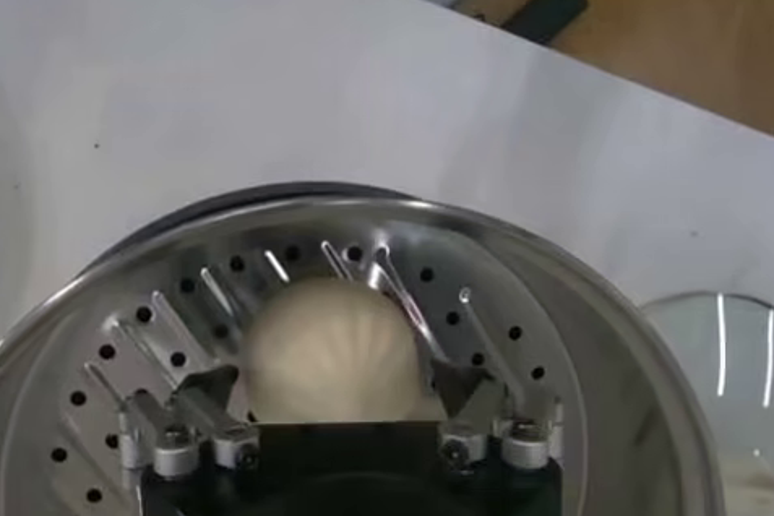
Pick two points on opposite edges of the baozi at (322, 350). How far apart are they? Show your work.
Actual span ≈ 7.7 cm
Edges: (245, 350), (416, 350)
Apparent span = 416 - 245 = 171 px
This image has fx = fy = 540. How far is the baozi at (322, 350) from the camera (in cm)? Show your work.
Distance from the camera = focal length * actual span / apparent span = 540 * 7.7 / 171 = 24.3 cm
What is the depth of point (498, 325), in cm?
25.4
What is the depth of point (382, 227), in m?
0.239
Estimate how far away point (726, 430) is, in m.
0.458
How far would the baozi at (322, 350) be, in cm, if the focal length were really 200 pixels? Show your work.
Distance from the camera = focal length * actual span / apparent span = 200 * 7.7 / 171 = 9.0 cm
